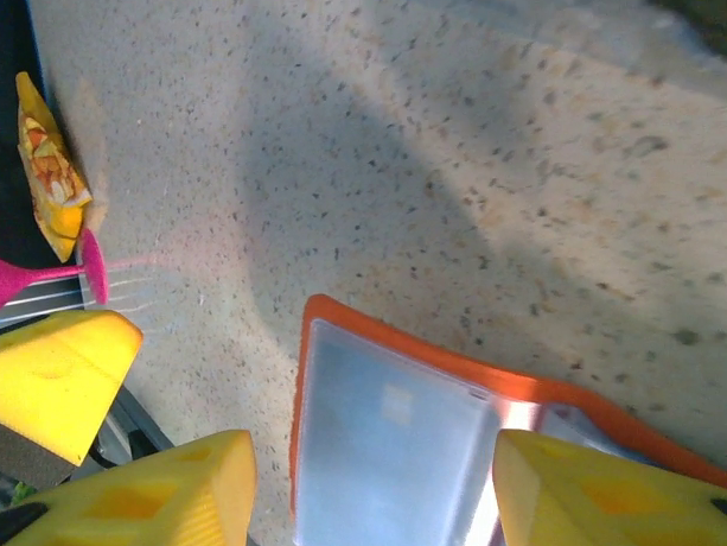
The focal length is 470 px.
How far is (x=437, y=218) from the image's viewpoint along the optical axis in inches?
4.97

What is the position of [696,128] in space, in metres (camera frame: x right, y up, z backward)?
(0.058, 0.025, -0.080)

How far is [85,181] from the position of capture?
0.410 metres

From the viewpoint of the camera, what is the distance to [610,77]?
0.291ft

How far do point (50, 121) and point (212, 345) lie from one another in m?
0.305

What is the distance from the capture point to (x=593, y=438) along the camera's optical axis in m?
0.094

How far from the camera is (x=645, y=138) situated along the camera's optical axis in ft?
0.282

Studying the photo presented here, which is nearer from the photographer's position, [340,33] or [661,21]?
[661,21]

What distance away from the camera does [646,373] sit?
9.3 centimetres

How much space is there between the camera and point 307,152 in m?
0.164

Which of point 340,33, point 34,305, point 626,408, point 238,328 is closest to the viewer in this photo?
point 626,408

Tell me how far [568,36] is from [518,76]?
0.040ft

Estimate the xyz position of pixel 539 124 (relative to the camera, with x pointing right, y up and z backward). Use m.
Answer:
(0.038, 0.032, -0.101)

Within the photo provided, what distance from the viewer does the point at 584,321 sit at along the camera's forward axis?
0.101 m

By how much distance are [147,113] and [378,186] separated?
194 mm

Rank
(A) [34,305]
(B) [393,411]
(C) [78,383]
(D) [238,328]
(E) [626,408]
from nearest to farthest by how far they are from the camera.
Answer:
(E) [626,408]
(B) [393,411]
(C) [78,383]
(D) [238,328]
(A) [34,305]

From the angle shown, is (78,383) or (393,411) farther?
(78,383)

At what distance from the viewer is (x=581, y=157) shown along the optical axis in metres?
0.095

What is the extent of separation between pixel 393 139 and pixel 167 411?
30.7cm

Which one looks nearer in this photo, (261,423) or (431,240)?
(431,240)

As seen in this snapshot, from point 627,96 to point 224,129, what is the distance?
164mm

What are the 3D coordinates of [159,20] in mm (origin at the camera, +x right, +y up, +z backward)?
(-103, 127, -234)

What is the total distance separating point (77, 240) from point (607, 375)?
1.660 feet
